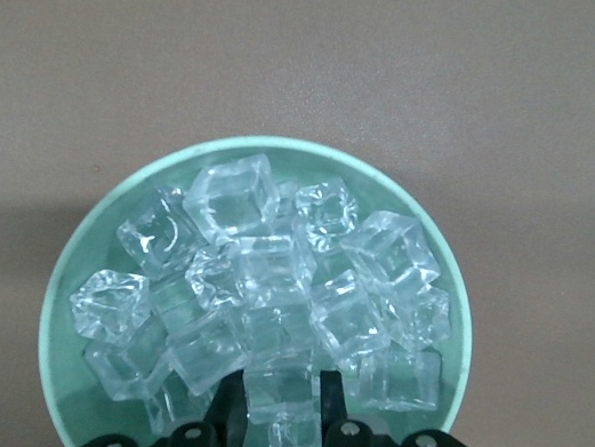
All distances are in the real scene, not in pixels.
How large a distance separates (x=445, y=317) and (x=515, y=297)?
6.1 cm

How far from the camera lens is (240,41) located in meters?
0.179

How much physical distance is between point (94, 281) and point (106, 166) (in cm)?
5.4

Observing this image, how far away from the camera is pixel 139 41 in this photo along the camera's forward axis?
0.176 meters

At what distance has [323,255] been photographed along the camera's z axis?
160 mm

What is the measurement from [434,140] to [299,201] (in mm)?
69

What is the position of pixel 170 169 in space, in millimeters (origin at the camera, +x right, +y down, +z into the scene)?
(-41, -18, 147)

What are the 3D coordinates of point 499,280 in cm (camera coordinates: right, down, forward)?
(9.1, 2.6, 19.4)

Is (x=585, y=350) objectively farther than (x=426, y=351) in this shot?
Yes

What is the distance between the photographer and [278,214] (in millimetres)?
156

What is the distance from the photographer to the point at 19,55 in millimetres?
174

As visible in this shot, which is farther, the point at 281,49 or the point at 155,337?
the point at 281,49

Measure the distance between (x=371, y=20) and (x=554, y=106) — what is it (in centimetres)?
8.8

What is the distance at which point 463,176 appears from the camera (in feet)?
0.619

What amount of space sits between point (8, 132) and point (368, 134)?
143mm

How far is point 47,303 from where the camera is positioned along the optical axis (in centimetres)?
13.5

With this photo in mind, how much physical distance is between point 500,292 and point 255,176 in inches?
4.86

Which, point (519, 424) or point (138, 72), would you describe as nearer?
point (138, 72)

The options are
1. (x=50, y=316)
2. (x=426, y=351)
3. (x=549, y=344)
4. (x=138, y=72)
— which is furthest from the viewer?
(x=549, y=344)

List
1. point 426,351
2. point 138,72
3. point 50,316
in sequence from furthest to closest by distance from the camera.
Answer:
point 138,72, point 426,351, point 50,316

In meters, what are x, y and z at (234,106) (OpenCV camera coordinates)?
(-0.025, -0.047, 0.181)

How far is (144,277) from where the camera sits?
155 millimetres

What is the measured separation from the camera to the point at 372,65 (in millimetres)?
182
